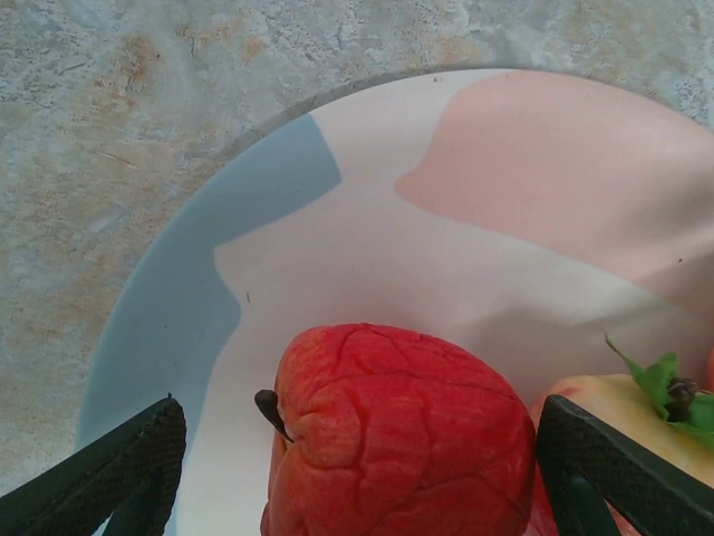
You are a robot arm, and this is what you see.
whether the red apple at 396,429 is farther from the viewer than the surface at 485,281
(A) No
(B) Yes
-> (A) No
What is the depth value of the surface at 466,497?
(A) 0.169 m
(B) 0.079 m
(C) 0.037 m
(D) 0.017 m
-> (B) 0.079 m
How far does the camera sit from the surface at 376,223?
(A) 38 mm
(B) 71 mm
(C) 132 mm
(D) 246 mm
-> (C) 132 mm
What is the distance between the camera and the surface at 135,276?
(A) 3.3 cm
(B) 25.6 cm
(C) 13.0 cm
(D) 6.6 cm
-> (C) 13.0 cm
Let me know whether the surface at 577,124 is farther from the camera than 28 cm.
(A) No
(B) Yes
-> (A) No
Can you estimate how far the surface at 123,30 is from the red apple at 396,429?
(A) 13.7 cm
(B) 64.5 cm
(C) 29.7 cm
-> (A) 13.7 cm
